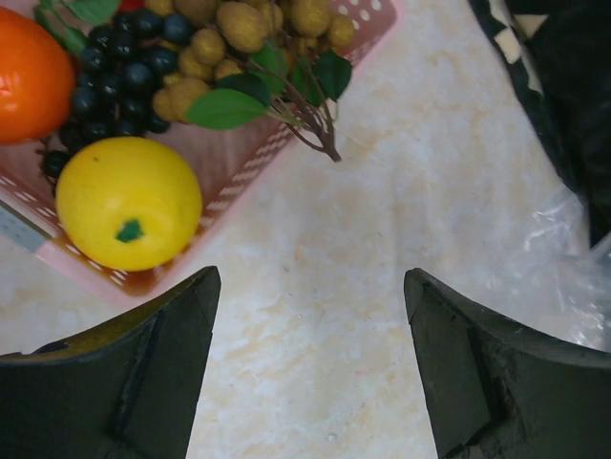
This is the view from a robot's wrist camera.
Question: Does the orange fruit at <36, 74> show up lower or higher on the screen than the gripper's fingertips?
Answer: Higher.

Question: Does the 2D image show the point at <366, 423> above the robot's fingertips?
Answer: No.

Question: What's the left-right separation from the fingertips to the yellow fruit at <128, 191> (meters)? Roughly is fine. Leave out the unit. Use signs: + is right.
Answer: -0.10

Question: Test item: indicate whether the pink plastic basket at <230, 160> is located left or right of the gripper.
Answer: left

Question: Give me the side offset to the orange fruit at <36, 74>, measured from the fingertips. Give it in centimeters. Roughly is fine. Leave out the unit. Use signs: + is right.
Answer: -16

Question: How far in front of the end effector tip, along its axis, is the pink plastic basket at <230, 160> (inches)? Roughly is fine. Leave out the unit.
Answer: 6

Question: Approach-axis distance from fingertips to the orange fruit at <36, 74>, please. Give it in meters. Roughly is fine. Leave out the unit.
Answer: 0.12

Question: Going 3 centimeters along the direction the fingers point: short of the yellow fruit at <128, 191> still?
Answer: Yes.

